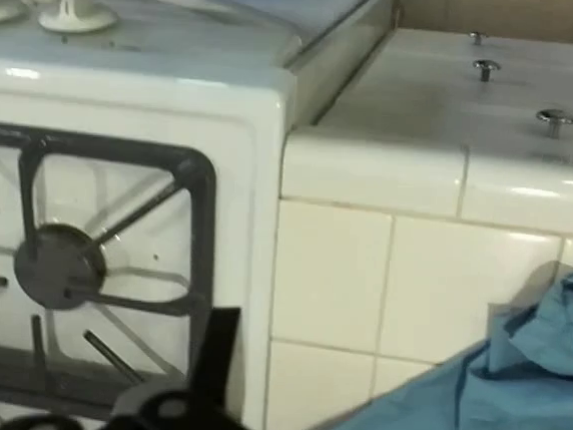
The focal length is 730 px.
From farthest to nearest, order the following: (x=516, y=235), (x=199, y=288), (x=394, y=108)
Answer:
(x=394, y=108) → (x=199, y=288) → (x=516, y=235)

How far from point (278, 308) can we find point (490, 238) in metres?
0.160

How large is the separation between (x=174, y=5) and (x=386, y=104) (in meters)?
0.199

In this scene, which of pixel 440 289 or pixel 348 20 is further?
pixel 348 20

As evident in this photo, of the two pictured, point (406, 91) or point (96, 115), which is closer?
point (96, 115)

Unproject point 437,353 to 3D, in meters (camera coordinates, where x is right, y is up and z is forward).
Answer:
(0.109, -0.100, 0.523)

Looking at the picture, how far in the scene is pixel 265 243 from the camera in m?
0.514

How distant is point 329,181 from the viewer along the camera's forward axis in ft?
1.614

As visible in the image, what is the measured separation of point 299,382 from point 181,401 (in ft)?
1.491

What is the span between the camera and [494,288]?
496mm

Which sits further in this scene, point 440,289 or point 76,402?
point 76,402

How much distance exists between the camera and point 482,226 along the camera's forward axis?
0.481m

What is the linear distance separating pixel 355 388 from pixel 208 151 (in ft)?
0.685

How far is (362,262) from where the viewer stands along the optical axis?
510mm

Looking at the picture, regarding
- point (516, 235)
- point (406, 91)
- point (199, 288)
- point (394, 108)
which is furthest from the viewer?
point (406, 91)

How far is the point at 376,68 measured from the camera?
0.820m

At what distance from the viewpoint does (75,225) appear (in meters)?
0.547

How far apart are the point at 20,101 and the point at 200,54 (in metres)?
0.126

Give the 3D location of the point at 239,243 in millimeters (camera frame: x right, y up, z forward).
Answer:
(-32, -20, 517)

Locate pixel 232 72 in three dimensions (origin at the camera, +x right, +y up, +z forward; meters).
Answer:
(-0.035, 0.093, 0.489)

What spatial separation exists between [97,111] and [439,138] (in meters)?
0.239

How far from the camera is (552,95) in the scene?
28.25 inches

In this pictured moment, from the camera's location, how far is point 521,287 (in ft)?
1.610
